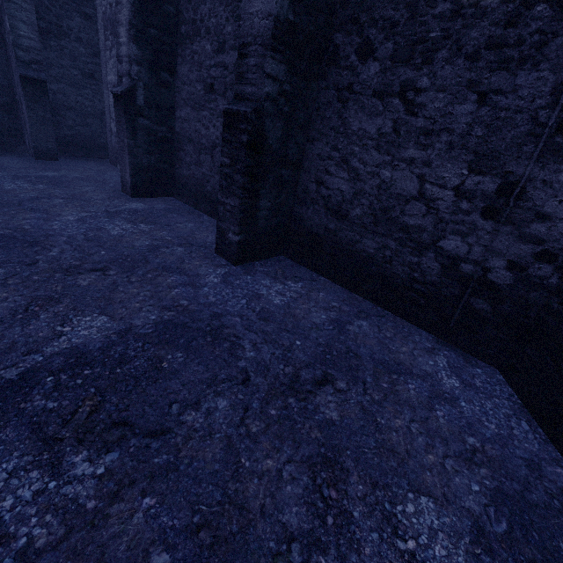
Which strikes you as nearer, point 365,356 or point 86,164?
point 365,356

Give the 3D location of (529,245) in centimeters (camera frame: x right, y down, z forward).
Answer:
(271, -39, 308)

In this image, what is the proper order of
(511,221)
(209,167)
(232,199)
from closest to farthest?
(511,221) → (232,199) → (209,167)

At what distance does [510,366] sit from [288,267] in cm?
339

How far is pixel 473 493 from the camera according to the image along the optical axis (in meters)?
2.11

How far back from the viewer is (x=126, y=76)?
20.1ft

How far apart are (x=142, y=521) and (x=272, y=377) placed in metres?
1.40

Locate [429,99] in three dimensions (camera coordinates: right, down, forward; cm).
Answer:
(179, -219, 340)

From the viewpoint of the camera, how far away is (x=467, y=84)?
3.13m

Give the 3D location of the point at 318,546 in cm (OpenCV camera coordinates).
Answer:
(22, 156, 165)

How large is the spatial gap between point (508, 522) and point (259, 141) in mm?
4635

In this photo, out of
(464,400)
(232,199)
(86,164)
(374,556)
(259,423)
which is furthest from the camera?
(86,164)

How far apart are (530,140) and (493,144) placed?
0.30 meters

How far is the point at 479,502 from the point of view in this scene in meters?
2.05

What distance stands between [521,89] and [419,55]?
47.4 inches

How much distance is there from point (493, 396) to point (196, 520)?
317 cm

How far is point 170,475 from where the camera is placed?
1837mm

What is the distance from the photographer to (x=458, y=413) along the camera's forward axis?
110 inches

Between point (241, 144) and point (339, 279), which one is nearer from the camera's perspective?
point (241, 144)

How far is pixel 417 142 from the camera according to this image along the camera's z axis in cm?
359

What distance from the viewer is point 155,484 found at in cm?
178

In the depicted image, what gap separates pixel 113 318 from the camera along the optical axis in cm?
306

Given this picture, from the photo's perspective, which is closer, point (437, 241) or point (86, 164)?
point (437, 241)
